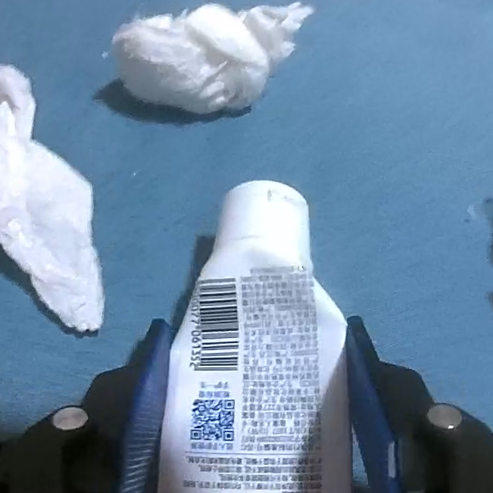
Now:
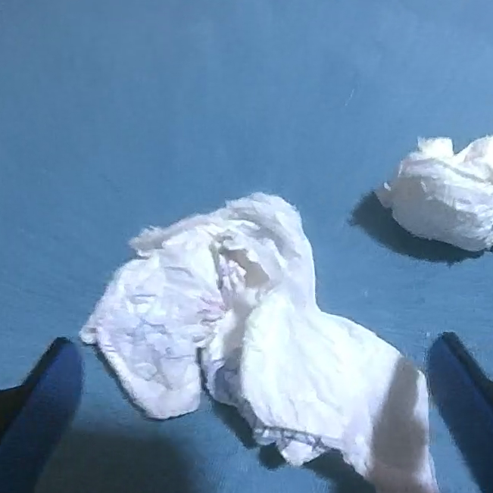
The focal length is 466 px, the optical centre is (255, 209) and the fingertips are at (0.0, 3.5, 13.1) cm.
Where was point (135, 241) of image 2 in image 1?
out of view
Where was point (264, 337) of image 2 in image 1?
out of view
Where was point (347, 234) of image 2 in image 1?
[89, 103]
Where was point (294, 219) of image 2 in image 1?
[22, 83]
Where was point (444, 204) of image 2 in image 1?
[143, 59]
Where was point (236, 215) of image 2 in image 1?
out of view
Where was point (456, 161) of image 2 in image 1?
[162, 25]
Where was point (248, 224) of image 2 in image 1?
out of view
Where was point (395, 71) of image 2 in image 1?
out of view
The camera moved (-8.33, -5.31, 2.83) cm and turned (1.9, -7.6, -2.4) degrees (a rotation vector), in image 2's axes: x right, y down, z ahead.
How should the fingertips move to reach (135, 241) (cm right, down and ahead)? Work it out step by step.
Same point in image 1: out of view, so can't triangulate
Depth by eye ~ 14.2 cm
Right of the camera = (x - centre x) * depth / focal length = (135 - 255) * 14.2 / 466 = -3.7 cm
Down from the camera = (y - centre y) * depth / focal length = (241 - 209) * 14.2 / 466 = 1.0 cm
From the fingertips = (right, down, depth) - fingertips = (-3.7, 1.0, 14.2) - (0.0, 3.5, 13.1) = (-3.7, -2.5, 1.1) cm
Is that point where the fingertips would close? no
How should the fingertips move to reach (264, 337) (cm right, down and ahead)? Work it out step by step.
Same point in image 1: out of view, so can't triangulate
Depth by eye ~ 11.9 cm
Right of the camera = (x - centre x) * depth / focal length = (264 - 255) * 11.9 / 466 = 0.2 cm
Down from the camera = (y - centre y) * depth / focal length = (337 - 209) * 11.9 / 466 = 3.3 cm
From the fingertips = (right, down, depth) - fingertips = (0.2, 3.3, 11.9) - (0.0, 3.5, 13.1) = (0.2, -0.2, -1.2) cm
Is that point where the fingertips would close? yes
